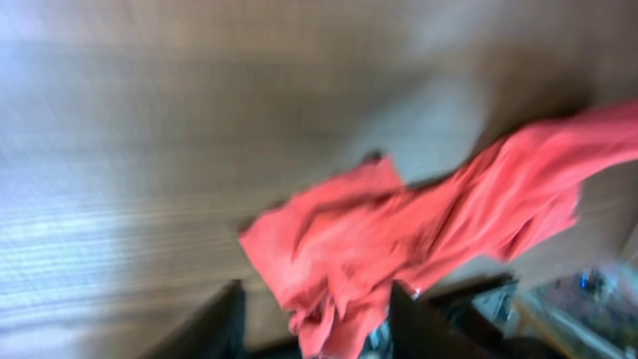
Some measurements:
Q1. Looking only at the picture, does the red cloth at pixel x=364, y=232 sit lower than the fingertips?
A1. no

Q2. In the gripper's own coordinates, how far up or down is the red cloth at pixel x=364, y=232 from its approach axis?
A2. down: 16.2cm

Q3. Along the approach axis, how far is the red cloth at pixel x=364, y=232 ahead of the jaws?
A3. 26.1cm

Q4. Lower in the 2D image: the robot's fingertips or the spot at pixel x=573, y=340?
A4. the spot at pixel x=573, y=340

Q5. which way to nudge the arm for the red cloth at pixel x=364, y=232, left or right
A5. right

